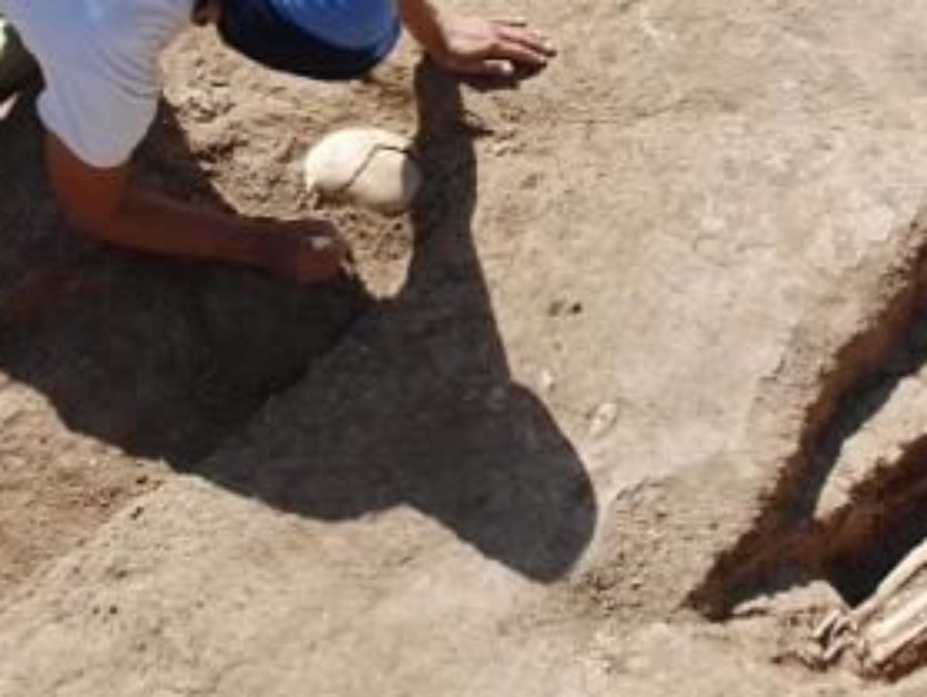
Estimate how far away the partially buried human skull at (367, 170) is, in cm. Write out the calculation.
Opposite edges: (301, 170), (418, 170)
True size ≈ 24.4 cm
Apparent size = 418 − 301 = 117 px
Focal length ≈ 1720 px
Distance = focal length × true size / apparent size = 1720 × 24.4 / 117 = 358.7 cm
